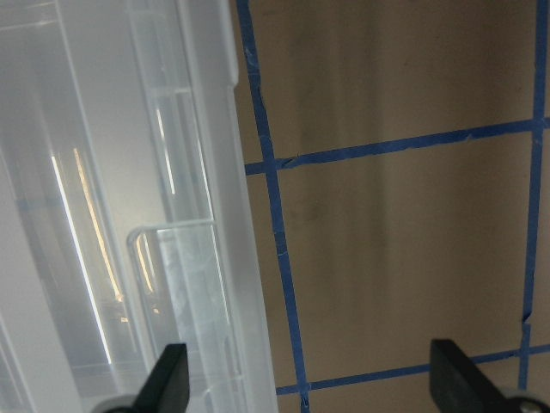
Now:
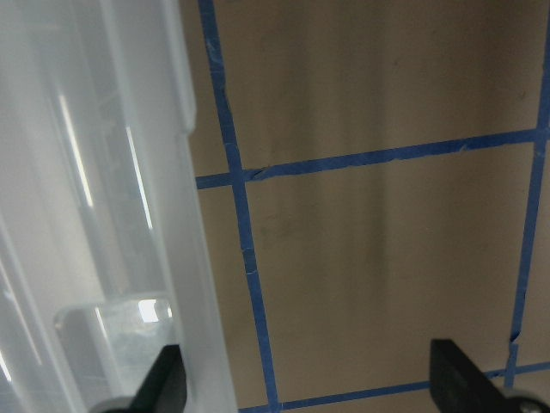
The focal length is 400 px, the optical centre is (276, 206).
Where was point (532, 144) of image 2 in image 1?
[530, 133]
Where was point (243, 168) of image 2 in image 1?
[275, 157]
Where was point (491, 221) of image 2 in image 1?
[498, 204]
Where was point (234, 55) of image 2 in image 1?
[268, 59]
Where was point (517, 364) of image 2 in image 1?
[531, 344]
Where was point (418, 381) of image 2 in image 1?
hidden
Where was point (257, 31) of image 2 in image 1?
[288, 39]
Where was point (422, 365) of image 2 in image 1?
hidden
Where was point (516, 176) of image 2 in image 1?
[518, 162]
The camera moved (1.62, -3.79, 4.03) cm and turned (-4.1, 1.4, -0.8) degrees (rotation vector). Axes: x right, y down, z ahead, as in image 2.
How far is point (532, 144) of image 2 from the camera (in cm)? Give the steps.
In image 1: (530, 133)
Lens distortion: small
Without the rotation = (530, 133) rotated by (4.1, -1.4, 0.8) degrees = (521, 108)
Shift in y = 108 - 144 = -36 px
Pixels from centre = 108 - 206 = -98 px
Depth = (focal length × move down - pixels from centre × move ahead) / shift = (400 × (-3.79) - (-98) × 4.03) / (-36) = (-1516 - (-394.94)) / (-36) = -1121.06 / (-36) = 31.1 cm
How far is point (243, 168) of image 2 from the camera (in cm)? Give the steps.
In image 1: (275, 157)
Lens distortion: small
Without the rotation = (275, 157) rotated by (4.1, -1.4, 0.8) degrees = (266, 128)
Shift in y = 128 - 168 = -40 px
Pixels from centre = 128 - 206 = -78 px
Depth = (focal length × move down - pixels from centre × move ahead) / shift = (400 × (-3.79) - (-78) × 4.03) / (-40) = (-1516 - (-314.34)) / (-40) = -1201.66 / (-40) = 30.0 cm
